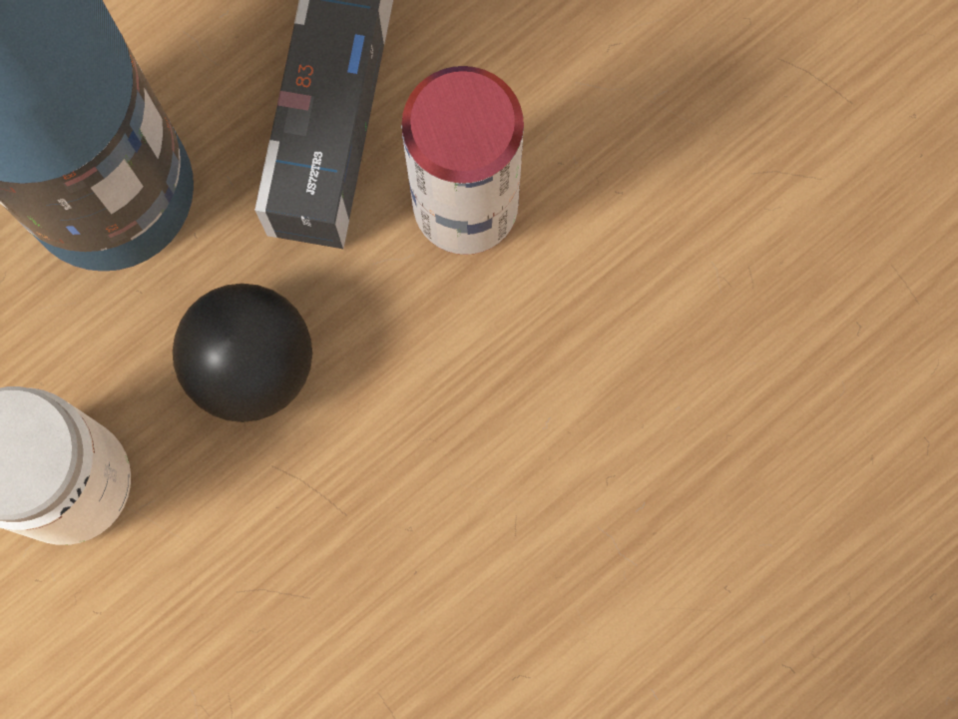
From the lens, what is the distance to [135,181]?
773 mm

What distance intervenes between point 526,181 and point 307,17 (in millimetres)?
137

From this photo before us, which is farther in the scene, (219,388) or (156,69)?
(156,69)

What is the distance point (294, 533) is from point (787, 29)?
14.24 inches

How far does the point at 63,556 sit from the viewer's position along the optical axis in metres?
0.84

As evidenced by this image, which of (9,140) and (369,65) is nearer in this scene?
(9,140)

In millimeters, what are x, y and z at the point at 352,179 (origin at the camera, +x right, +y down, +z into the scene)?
(-63, -90, 856)

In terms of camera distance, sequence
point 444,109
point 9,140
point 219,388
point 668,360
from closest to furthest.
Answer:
1. point 9,140
2. point 444,109
3. point 219,388
4. point 668,360

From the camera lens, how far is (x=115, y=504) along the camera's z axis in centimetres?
82.1

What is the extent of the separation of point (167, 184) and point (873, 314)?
355 mm

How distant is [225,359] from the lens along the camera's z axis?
792 millimetres

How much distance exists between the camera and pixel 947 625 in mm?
834

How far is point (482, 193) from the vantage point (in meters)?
0.76

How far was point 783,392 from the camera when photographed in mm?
855

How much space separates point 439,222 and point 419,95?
0.09 m

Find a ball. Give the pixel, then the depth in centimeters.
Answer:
(241, 353), 79.2 centimeters

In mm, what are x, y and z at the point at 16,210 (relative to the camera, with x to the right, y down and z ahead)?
(-207, -67, 770)

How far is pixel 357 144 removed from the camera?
852 millimetres
